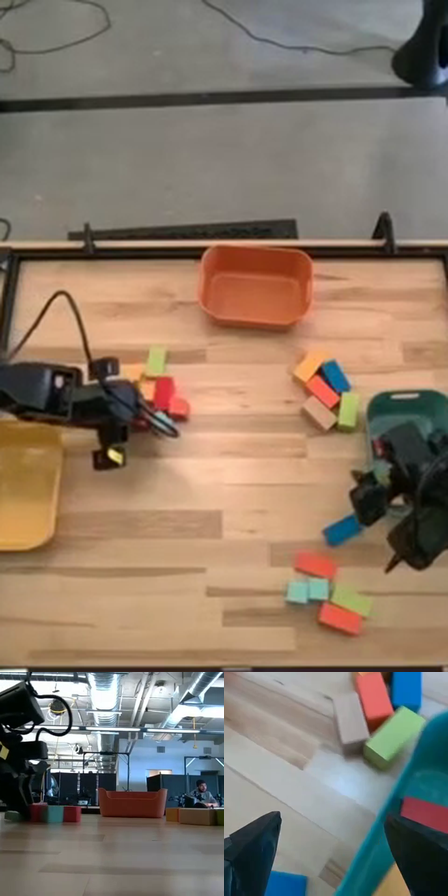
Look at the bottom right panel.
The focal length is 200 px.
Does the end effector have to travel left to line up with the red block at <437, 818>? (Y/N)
N

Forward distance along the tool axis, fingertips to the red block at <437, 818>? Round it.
approx. 7 cm

